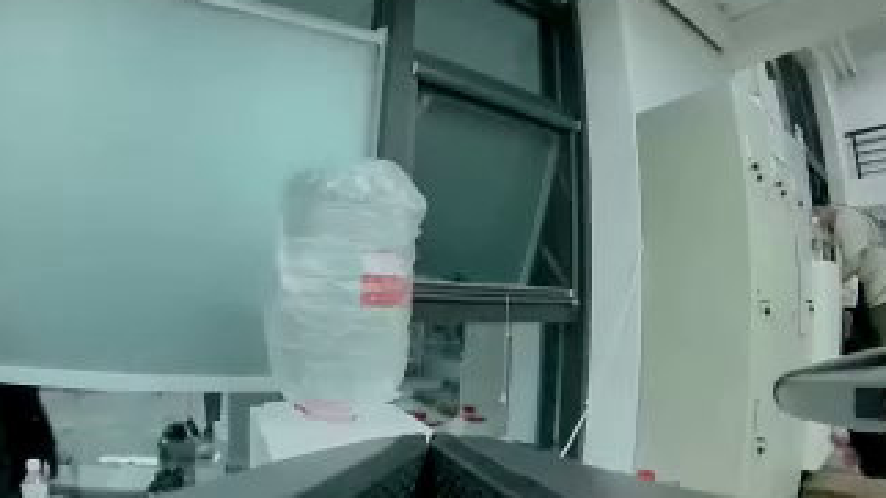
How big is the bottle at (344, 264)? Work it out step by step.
True span ≈ 43.4 cm
Endpoints: (326, 417), (357, 160)
Span in the image = √((357 − 326)² + (417 − 160)²) = 259 px
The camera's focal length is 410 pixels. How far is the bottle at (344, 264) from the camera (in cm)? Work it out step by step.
Distance = focal length × true span ÷ span in the image = 410 × 43.4 ÷ 259 = 68.7 cm
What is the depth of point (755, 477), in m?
1.020
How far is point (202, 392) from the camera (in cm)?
105.7
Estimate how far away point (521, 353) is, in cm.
191.5
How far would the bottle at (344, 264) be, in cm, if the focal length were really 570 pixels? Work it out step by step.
Distance = focal length × true span ÷ span in the image = 570 × 43.4 ÷ 259 = 95.5 cm
